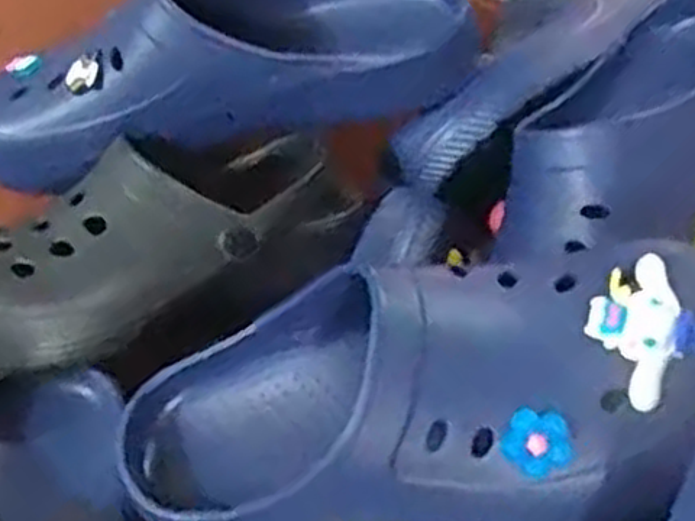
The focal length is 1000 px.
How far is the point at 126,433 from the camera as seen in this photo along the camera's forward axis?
1.456 feet

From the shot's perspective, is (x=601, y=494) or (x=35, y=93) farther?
(x=35, y=93)

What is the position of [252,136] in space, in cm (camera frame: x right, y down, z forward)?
(-5.5, -7.1, 57.2)

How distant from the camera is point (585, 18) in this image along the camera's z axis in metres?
0.599

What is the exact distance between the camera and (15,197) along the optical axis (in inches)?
24.10

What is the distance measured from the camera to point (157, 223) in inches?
20.85

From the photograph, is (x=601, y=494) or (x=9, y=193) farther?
(x=9, y=193)

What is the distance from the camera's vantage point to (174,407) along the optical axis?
1.469ft

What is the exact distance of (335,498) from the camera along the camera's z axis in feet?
1.255

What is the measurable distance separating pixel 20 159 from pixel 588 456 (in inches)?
15.02

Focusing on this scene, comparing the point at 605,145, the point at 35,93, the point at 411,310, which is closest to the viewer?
the point at 411,310

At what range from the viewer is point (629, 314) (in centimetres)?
38.7

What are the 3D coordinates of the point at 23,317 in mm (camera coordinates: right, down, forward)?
(-169, 30, 507)

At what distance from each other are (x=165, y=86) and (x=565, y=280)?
26.3cm

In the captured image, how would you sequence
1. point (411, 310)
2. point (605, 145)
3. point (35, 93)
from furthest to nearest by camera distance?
point (35, 93)
point (605, 145)
point (411, 310)

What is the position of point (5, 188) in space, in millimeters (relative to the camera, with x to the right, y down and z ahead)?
(-214, -45, 610)

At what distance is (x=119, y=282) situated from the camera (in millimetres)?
520

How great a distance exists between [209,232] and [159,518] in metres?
0.177

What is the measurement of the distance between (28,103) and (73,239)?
0.110 meters

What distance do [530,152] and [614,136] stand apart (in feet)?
0.132

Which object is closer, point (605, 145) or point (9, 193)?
point (605, 145)

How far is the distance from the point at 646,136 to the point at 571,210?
0.050 meters

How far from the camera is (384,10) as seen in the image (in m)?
0.615
